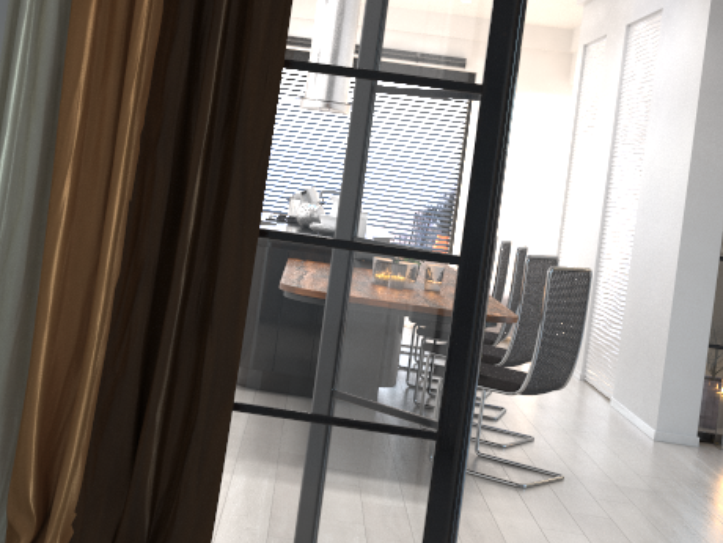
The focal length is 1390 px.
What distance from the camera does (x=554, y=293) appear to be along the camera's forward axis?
6558 millimetres

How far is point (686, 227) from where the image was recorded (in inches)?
332

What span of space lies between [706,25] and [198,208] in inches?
210

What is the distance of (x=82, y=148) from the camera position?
12.6ft

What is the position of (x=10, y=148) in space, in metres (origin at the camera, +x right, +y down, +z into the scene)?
(-0.98, -0.34, 3.83)

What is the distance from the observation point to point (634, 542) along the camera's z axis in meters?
5.86

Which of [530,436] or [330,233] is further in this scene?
[530,436]

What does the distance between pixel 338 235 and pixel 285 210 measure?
0.58ft

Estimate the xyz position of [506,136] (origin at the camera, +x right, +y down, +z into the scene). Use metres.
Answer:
(0.43, -0.40, 4.17)

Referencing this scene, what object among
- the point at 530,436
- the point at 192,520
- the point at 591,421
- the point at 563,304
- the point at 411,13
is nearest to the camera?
the point at 192,520

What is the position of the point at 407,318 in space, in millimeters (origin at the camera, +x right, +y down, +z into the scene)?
(135, 137, 4215)

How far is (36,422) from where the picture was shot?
12.5 ft

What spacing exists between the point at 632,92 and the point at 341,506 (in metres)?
6.69

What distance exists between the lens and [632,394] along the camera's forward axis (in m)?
9.17

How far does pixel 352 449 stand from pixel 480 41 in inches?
50.0

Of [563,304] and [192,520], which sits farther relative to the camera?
[563,304]

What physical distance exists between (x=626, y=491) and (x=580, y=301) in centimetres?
91

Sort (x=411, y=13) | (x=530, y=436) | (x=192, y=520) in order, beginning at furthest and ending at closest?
1. (x=530, y=436)
2. (x=411, y=13)
3. (x=192, y=520)

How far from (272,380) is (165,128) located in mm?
861

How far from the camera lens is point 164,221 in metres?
3.84

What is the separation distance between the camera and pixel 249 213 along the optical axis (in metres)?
3.78

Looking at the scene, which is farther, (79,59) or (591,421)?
(591,421)

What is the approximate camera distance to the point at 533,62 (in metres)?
16.7
